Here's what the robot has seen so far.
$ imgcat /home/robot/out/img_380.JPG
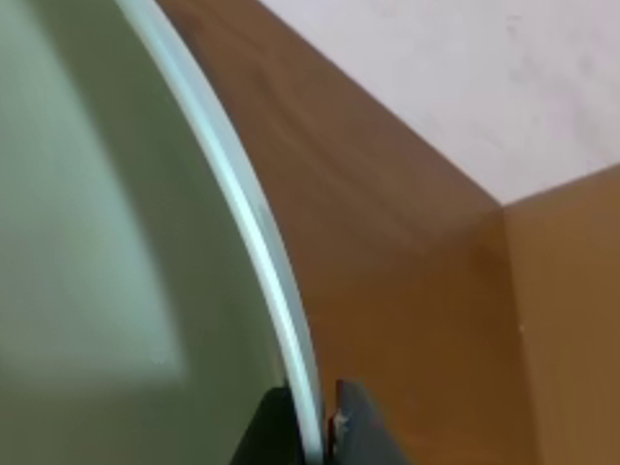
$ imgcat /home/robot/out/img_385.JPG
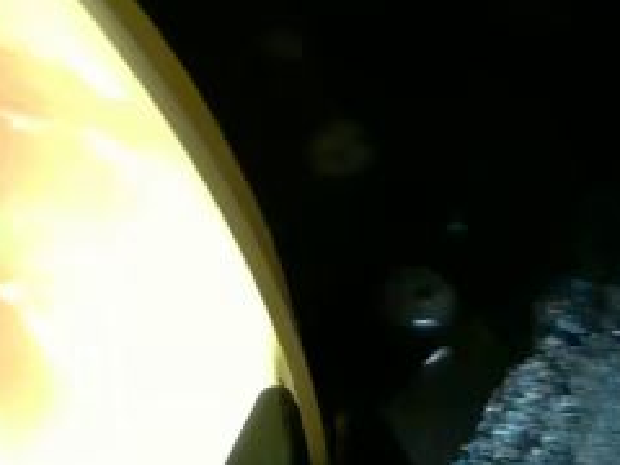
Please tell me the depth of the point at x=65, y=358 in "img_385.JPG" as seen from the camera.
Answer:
Around 107 mm
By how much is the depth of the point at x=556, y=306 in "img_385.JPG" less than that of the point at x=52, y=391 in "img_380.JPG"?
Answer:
29 mm
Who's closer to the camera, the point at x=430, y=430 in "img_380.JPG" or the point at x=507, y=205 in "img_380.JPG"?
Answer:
The point at x=430, y=430 in "img_380.JPG"
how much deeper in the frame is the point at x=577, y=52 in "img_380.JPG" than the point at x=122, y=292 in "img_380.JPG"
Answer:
Around 545 mm
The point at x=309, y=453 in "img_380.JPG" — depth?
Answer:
Around 80 mm
